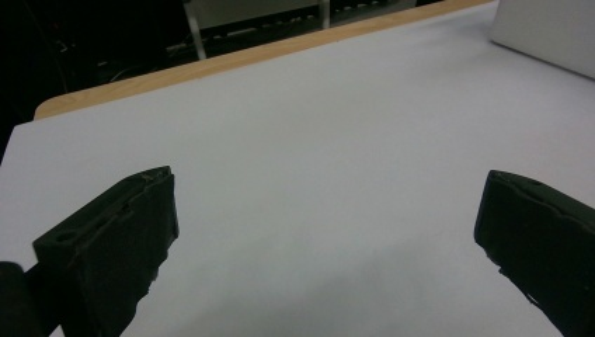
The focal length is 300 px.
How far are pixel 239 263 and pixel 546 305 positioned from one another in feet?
0.510

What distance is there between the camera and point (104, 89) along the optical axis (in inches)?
15.76

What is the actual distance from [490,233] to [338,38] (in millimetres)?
457

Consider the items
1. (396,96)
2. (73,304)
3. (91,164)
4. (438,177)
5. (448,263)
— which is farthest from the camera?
(396,96)

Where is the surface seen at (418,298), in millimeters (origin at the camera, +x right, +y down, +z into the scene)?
(69, 73, 170)

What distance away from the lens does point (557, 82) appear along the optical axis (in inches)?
12.76

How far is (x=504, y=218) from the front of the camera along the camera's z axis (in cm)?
8.0

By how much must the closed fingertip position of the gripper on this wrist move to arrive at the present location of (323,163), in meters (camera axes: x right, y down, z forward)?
(0.012, -0.011, 0.140)

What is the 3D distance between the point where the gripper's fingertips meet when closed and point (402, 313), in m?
0.101

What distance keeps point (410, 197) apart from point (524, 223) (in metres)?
0.150

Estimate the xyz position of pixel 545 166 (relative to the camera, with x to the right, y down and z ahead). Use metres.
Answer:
(0.196, -0.002, 0.237)

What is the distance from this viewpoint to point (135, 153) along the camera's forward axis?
0.273m

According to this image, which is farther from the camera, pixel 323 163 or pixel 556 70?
pixel 556 70

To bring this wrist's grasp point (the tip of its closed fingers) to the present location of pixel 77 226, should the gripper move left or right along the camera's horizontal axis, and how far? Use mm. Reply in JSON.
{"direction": "left", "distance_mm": 54}

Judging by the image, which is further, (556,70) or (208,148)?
(556,70)

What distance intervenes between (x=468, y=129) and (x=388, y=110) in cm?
7.4

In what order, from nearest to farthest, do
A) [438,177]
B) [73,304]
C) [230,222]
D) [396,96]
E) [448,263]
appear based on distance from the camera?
[73,304]
[448,263]
[230,222]
[438,177]
[396,96]

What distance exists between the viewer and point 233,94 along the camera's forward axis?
33.8cm

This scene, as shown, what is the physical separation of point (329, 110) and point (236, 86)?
11.7cm

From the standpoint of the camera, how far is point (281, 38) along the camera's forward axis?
2.011m

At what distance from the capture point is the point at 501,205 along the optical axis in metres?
0.081

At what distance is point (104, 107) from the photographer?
333mm

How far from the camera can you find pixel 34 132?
0.303m

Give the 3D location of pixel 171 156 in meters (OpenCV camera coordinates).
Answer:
(-0.110, -0.010, 0.267)

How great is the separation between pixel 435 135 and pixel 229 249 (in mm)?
200

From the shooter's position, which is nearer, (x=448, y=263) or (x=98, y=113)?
(x=448, y=263)

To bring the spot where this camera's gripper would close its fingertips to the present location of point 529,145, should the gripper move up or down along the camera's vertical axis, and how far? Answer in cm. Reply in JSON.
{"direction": "up", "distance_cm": 2.6}
